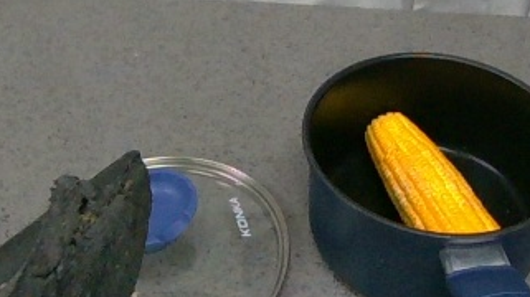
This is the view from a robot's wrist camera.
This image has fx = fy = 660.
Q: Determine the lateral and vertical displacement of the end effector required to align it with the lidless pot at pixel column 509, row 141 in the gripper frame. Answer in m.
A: right: 0.098 m / down: 0.223 m
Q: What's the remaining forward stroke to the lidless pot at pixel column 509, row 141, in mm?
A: roughly 302 mm
